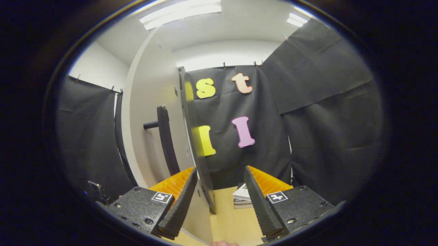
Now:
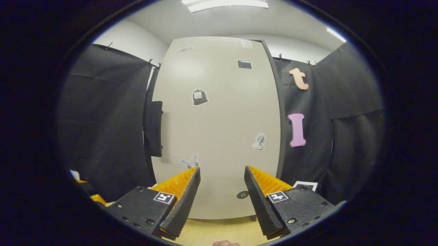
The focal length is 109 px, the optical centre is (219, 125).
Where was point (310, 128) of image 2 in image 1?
[259, 126]
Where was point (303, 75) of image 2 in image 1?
[246, 78]
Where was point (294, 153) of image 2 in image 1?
[246, 152]
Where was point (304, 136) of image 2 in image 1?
[251, 136]
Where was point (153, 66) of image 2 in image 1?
[116, 92]
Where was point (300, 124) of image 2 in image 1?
[245, 126]
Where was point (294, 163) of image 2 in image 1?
[249, 161]
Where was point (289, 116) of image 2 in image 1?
[233, 121]
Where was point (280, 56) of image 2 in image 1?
[223, 64]
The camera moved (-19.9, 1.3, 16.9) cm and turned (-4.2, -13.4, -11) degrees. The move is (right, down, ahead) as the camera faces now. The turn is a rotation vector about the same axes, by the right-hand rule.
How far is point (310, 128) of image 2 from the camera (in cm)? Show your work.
In image 1: (259, 126)
Lens distortion: too large to triangulate
Depth ≈ 67.5 cm
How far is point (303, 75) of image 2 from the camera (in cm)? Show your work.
In image 1: (246, 78)
Lens distortion: too large to triangulate
Depth ≈ 75.1 cm
